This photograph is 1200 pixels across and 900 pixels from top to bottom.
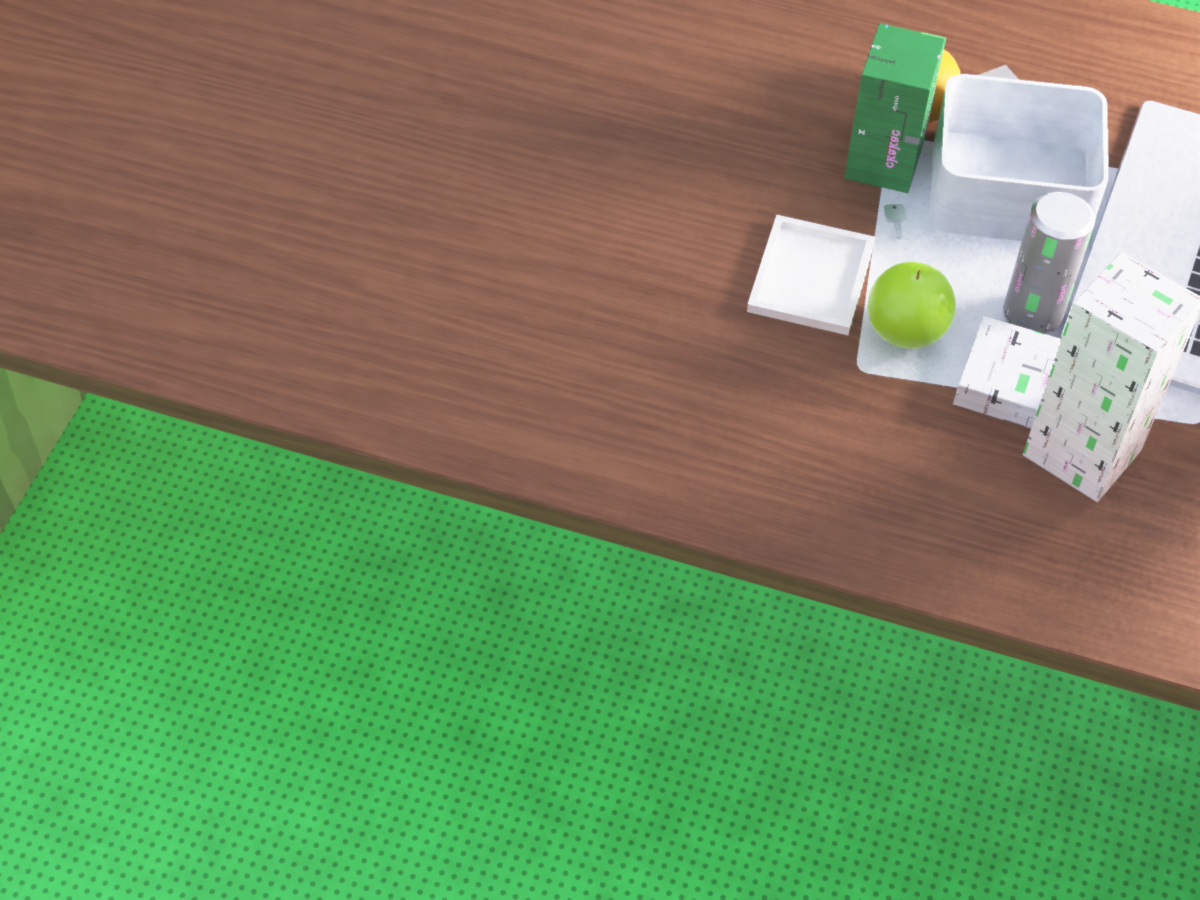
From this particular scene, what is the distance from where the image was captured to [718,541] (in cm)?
155.2

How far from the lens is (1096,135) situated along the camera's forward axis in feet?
5.765

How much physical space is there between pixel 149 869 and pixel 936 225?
1.113 metres

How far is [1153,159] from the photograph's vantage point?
179.0cm

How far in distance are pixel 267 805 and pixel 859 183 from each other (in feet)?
3.201

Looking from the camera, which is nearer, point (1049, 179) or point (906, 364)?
point (906, 364)

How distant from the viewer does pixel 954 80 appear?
5.775ft

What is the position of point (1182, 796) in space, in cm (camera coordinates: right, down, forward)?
(66.7, 39.7, 218.0)

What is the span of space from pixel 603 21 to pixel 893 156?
351mm

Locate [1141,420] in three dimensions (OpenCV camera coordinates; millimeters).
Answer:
(433, -24, 1525)

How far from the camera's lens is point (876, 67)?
66.32 inches

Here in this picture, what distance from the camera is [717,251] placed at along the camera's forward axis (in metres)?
1.733

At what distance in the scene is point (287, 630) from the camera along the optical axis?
2.292 metres

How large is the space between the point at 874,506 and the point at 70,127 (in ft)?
2.780

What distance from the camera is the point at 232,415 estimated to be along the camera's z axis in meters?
1.620

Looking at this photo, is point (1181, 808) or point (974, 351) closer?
point (974, 351)
